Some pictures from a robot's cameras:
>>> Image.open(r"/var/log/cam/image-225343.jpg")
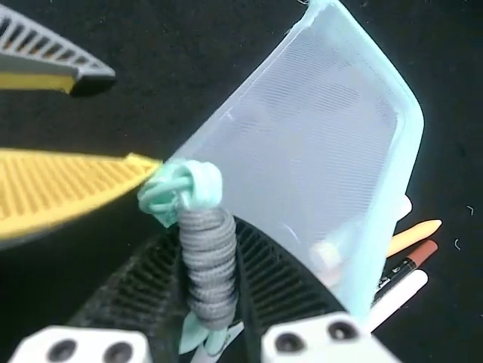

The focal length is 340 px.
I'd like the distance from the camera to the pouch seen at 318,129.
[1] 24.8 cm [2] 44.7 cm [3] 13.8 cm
[1] 24.8 cm

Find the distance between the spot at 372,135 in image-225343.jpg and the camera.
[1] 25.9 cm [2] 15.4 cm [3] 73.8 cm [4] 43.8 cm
[1] 25.9 cm

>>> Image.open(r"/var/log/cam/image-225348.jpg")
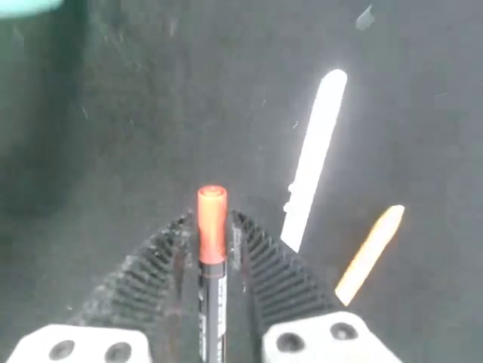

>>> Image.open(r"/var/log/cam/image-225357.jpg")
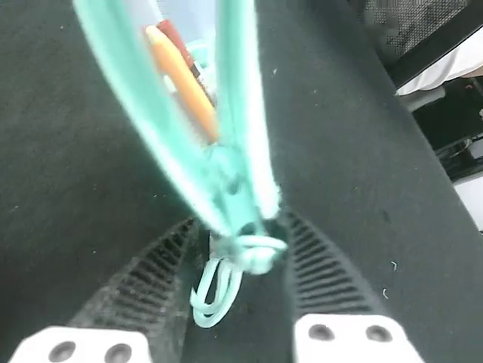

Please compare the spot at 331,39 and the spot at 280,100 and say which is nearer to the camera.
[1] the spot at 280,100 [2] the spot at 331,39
[1] the spot at 280,100

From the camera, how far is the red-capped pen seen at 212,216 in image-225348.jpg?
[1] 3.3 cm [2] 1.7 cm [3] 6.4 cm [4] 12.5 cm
[4] 12.5 cm

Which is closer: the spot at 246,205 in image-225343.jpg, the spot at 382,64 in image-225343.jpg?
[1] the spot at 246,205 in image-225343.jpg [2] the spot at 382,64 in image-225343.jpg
[1] the spot at 246,205 in image-225343.jpg

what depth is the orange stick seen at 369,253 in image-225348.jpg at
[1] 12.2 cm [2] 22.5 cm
[2] 22.5 cm

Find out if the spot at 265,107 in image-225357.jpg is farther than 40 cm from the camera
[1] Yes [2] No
[2] No

